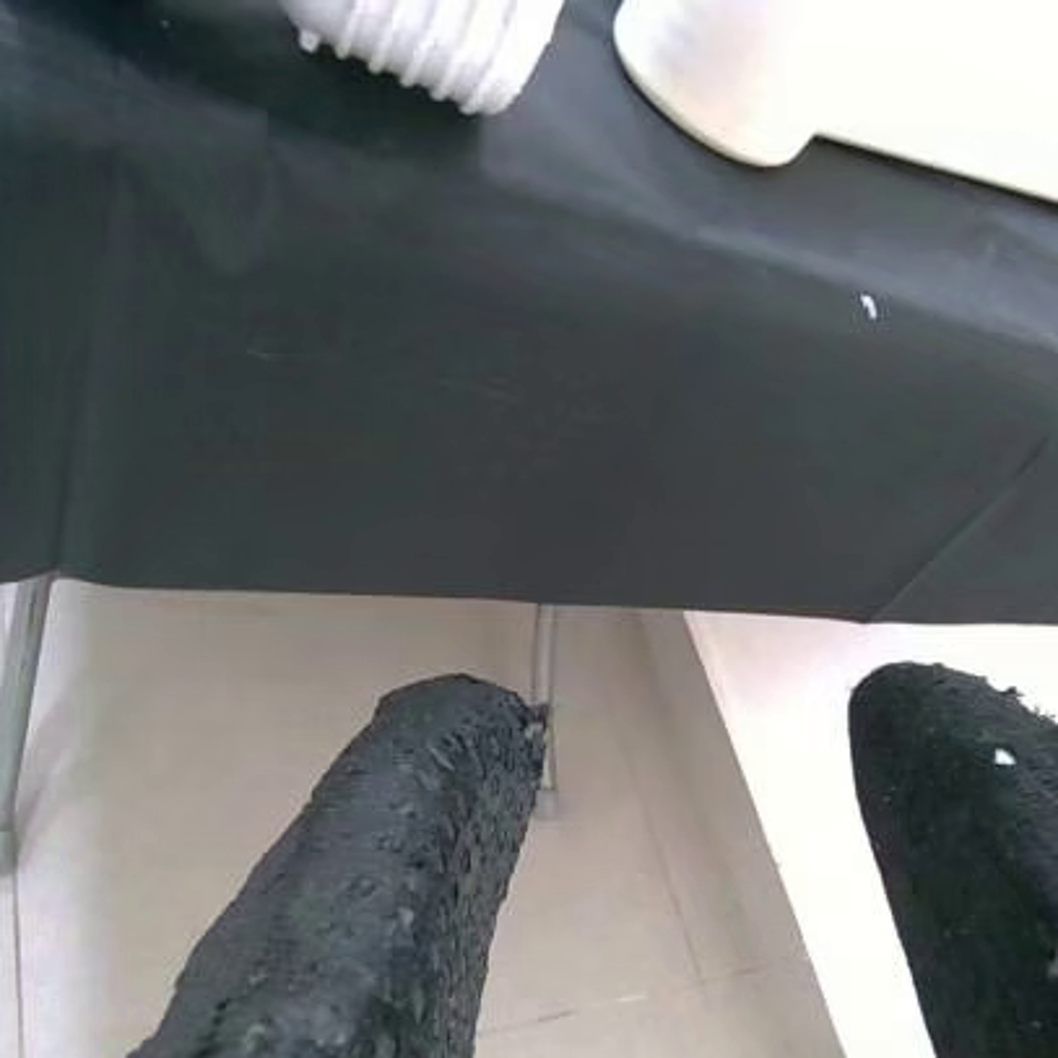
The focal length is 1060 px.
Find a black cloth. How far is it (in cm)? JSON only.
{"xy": [152, 297], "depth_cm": 18.9}
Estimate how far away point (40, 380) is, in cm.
19.7
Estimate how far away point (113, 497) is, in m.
0.23
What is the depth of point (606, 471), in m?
0.26
